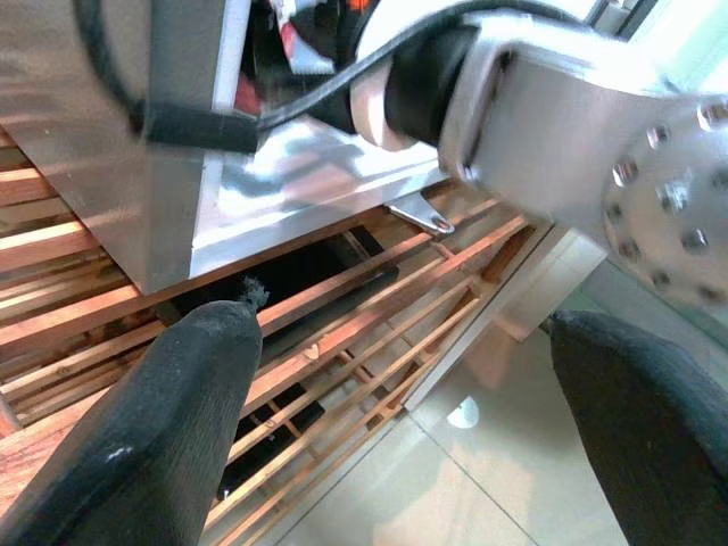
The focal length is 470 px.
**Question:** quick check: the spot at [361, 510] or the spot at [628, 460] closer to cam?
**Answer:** the spot at [628, 460]

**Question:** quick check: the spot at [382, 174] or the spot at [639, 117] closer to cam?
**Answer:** the spot at [639, 117]

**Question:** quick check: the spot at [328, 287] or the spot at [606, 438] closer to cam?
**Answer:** the spot at [606, 438]

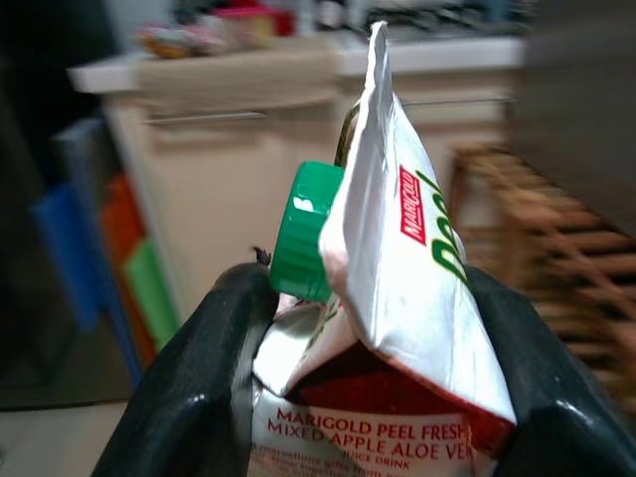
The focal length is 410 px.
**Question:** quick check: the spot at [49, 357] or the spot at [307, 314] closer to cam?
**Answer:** the spot at [307, 314]

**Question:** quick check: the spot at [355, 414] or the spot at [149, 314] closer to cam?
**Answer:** the spot at [355, 414]

